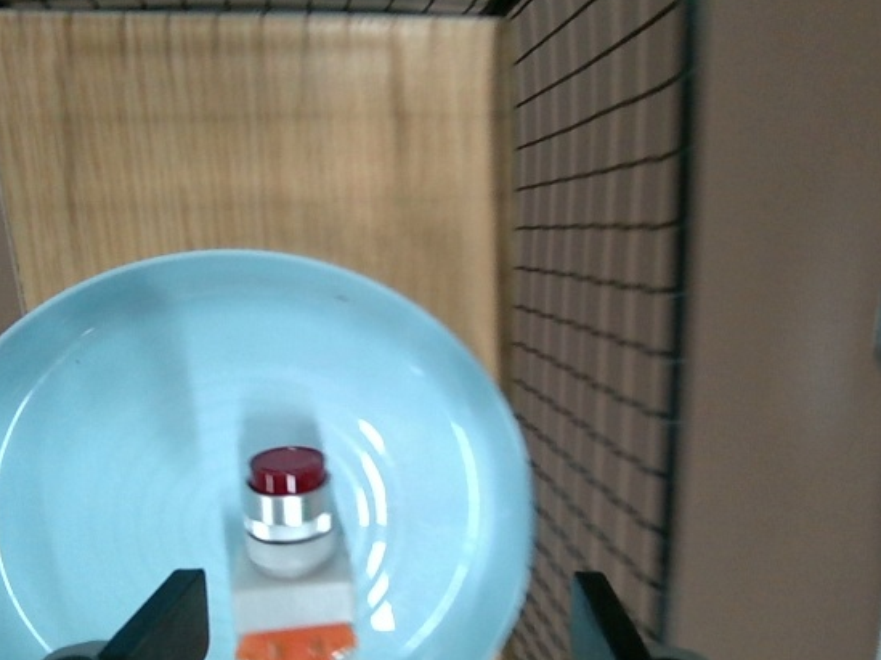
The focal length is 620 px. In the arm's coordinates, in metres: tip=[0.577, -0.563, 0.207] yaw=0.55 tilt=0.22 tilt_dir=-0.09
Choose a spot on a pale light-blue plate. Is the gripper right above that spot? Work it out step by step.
Pale light-blue plate: at (82, 468)
Spot straight below the gripper: (372, 523)
Offset right in the image ~ -0.089 m
Offset up in the image ~ 0.027 m
Image right, in the arm's axes = (cos(yaw), sin(yaw)) = (cos(0.55), sin(0.55)) = (0.853, 0.523)
Image up, in the arm's axes = (-sin(yaw), cos(yaw)) = (-0.523, 0.853)
Move = offset right * image right + offset up * image up = -0.089 * (0.853, 0.523) + 0.027 * (-0.523, 0.853) = (-0.090, -0.024) m
Goal = tip + move = (0.577, -0.563) + (-0.090, -0.024) = (0.487, -0.587) m
Distance to move = sqrt((-0.090)**2 + (-0.024)**2) = 0.093 m
Lined up (within 0.02 m)? 0.093 >= 0.02, so no
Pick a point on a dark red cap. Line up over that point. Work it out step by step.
Dark red cap: at (280, 469)
Spot straight below the gripper: (372, 523)
Offset right in the image ~ -0.028 m
Offset up in the image ~ 0.029 m
Image right, in the arm's axes = (cos(yaw), sin(yaw)) = (cos(0.55), sin(0.55)) = (0.853, 0.523)
Image up, in the arm's axes = (-sin(yaw), cos(yaw)) = (-0.523, 0.853)
Move = offset right * image right + offset up * image up = -0.028 * (0.853, 0.523) + 0.029 * (-0.523, 0.853) = (-0.039, 0.010) m
Goal = tip + move = (0.577, -0.563) + (-0.039, 0.010) = (0.538, -0.553) m
Distance to move = sqrt((-0.039)**2 + 0.010**2) = 0.040 m
Lined up before the move (within 0.02 m)? 0.040 >= 0.02, so no
